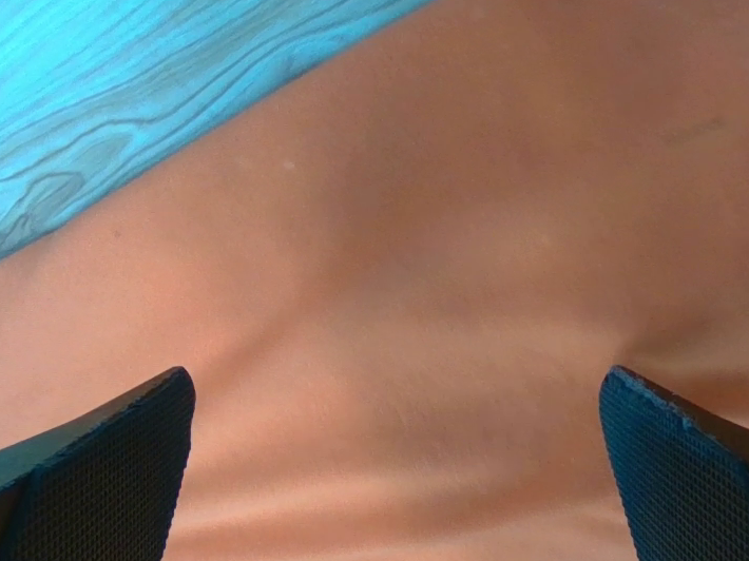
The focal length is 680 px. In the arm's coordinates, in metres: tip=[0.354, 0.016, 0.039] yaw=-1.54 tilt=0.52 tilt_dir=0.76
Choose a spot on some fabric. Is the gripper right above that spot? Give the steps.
Fabric: at (583, 181)
Spot straight below the gripper: (436, 321)
Error right in the picture ≈ 0.031 m
Error up in the picture ≈ 0.040 m
Picture right, in the arm's axes = (cos(yaw), sin(yaw)) = (cos(-1.54), sin(-1.54)) = (0.031, -1.000)
Picture up, in the arm's axes = (-sin(yaw), cos(yaw)) = (1.000, 0.031)
Move = error right * picture right + error up * picture up = 0.031 * (0.031, -1.000) + 0.040 * (1.000, 0.031) = (0.041, -0.030) m
New position = tip + move = (0.354, 0.016) + (0.041, -0.030) = (0.395, -0.014) m
Distance to move = sqrt(0.041^2 + (-0.030)^2) = 0.051 m
Lined up (within 0.02 m)? 0.051 >= 0.02, so no
